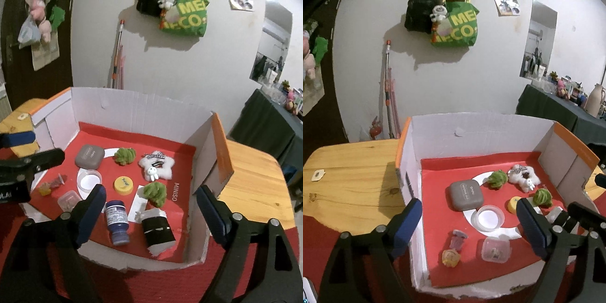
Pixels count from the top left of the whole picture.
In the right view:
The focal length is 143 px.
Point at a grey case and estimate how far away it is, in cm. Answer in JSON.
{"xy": [466, 195], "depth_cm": 20.9}
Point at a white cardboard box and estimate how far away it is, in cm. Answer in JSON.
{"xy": [480, 130], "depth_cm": 24.0}
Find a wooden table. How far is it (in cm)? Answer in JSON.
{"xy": [347, 177], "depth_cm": 22.4}
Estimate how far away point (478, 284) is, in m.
0.123
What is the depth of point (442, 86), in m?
1.063
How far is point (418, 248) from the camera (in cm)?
14.0
